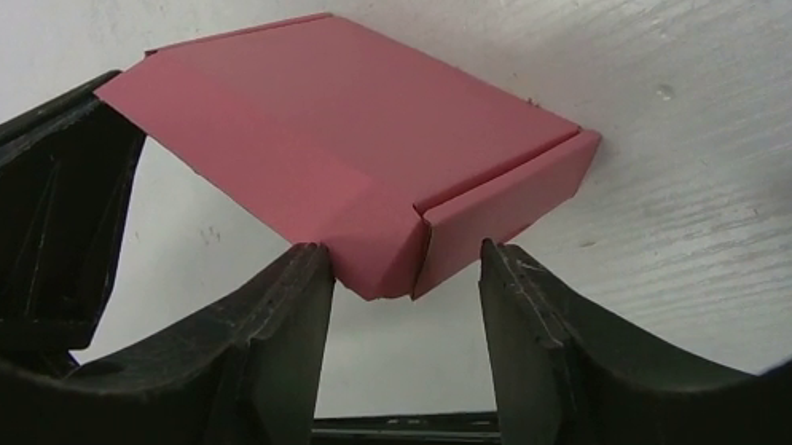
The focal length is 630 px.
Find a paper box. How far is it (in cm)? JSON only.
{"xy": [360, 145], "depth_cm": 15.9}
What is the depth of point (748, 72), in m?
0.162
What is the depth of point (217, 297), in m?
0.383
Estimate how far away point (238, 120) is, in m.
0.169
